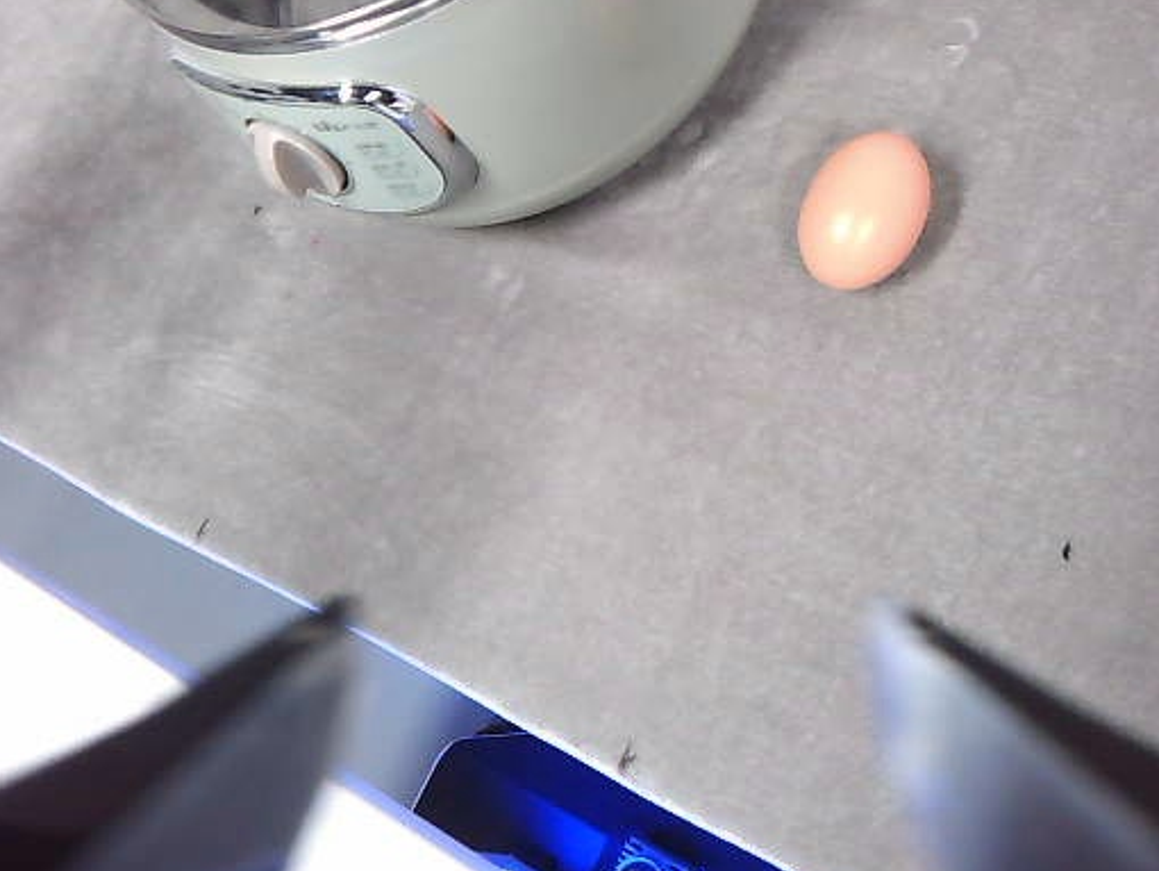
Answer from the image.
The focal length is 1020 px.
### in camera coordinates (x right, y down, z forward), what is the position of the egg? use centimetres.
[8.8, -7.9, 35.9]

